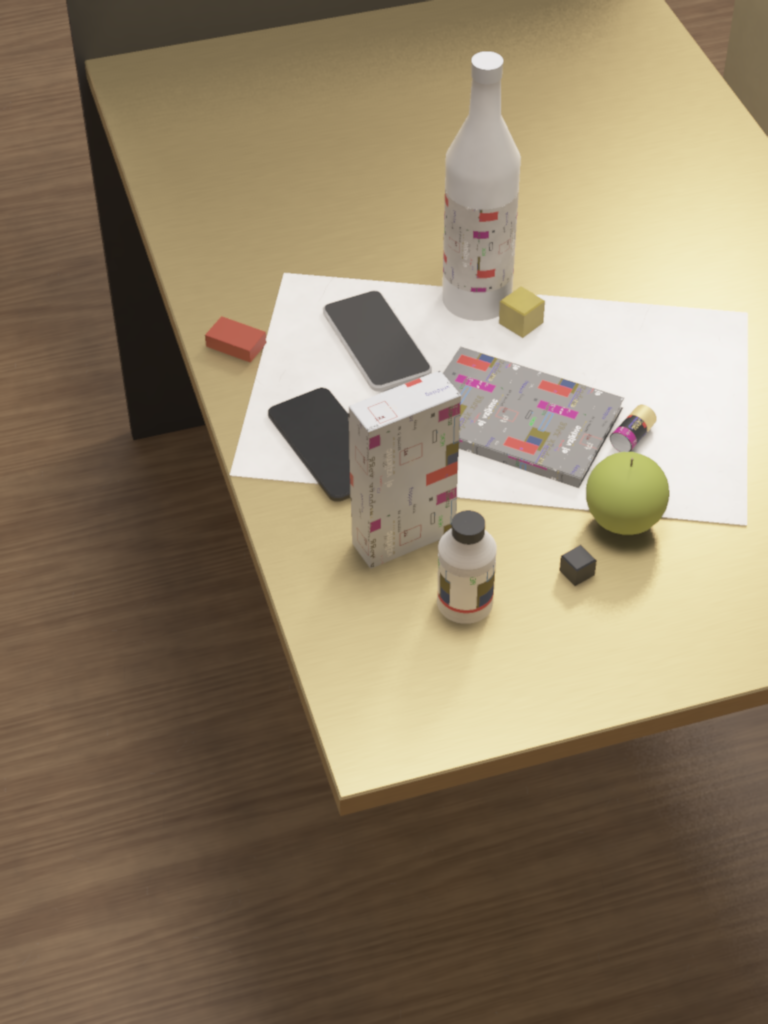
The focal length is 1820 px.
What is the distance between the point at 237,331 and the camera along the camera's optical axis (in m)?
1.924

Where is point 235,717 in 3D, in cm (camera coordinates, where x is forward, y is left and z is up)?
(244.2, 19.9, -27.5)

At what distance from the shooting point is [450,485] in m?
1.700

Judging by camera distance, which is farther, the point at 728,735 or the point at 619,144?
the point at 728,735

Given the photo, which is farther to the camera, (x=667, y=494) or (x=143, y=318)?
(x=143, y=318)

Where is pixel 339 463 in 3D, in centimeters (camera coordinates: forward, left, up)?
(180.4, 4.4, 4.8)

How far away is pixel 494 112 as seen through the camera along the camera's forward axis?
1.792 m

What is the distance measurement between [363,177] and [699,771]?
0.886 m

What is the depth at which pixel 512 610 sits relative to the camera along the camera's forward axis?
168.9cm

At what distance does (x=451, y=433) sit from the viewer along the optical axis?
1.649 m

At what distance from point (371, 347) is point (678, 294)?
0.349 meters

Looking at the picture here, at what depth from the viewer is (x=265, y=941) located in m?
2.214

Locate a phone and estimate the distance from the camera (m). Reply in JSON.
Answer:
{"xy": [376, 340], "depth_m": 1.927}

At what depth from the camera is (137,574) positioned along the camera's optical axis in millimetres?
2613

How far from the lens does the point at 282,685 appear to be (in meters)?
2.478

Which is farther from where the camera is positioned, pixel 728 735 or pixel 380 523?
pixel 728 735

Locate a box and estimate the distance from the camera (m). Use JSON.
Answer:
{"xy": [404, 467], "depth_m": 1.647}

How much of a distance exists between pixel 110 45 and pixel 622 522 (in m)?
1.013

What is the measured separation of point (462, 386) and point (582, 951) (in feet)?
2.485
